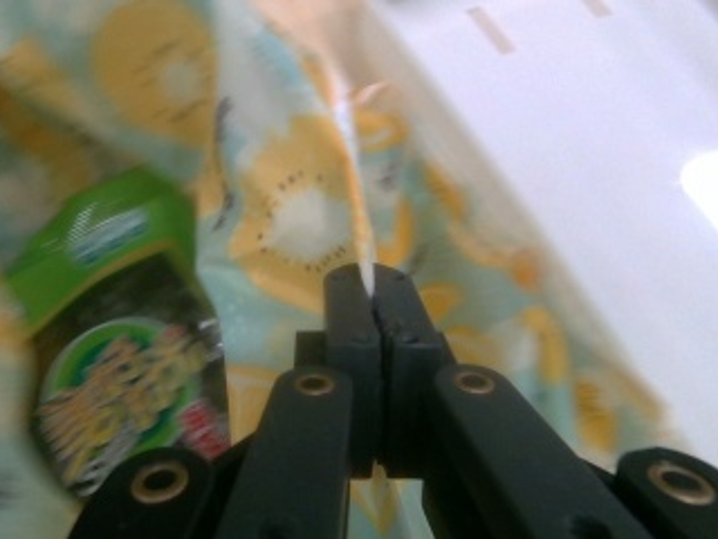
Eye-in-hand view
- Looking at this photo, what's the depth of the spot at pixel (x=281, y=391)? Tell me briefly.
- Depth: 0.07m.
- What depth would a depth sensor at the camera report for the spot at pixel (x=402, y=308)? Tell me briefly.
- The spot at pixel (x=402, y=308) sits about 0.09m away.
- how far away is the spot at pixel (x=79, y=313) from the camera in this shot
Tell me briefly.
- 0.17m or so.
- Find out if the spot at pixel (x=707, y=394) is farther than 0.3m from the camera
- No
- Compute the depth of the spot at pixel (x=577, y=151) in camera coordinates. Tell me briefly.
- Estimated at 0.24m.
- The spot at pixel (x=716, y=281) is how far from the camera? Tell me briefly.
- The depth is 0.23m.
- Distance of the spot at pixel (x=443, y=64) from the lens? Tell me briefly.
- Around 0.25m.
